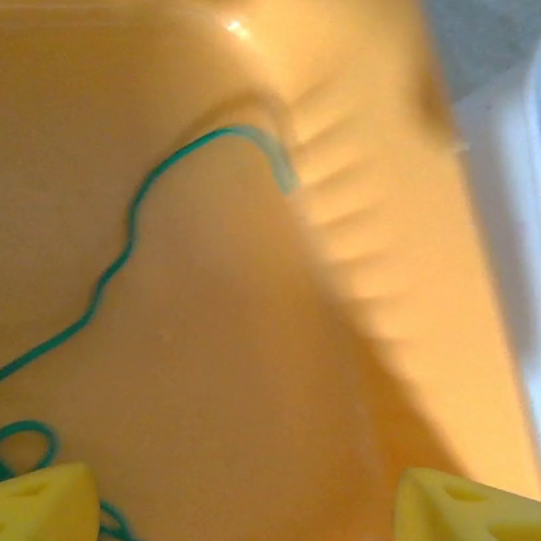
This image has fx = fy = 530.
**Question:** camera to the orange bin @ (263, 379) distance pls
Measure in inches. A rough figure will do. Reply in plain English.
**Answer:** Somewhere near 7 in.

